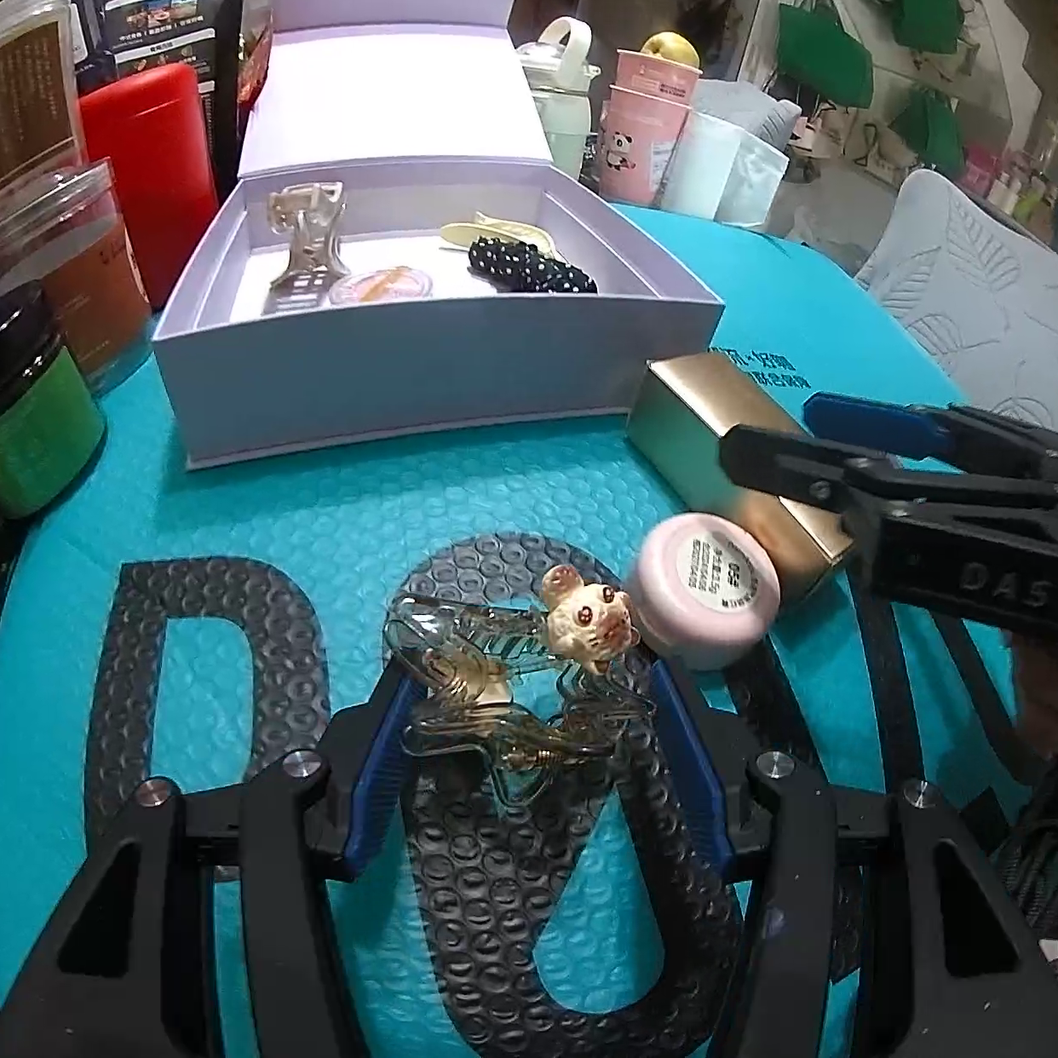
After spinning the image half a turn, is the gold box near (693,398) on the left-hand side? yes
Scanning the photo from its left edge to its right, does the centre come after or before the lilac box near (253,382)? after
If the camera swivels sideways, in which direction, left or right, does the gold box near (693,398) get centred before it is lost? right
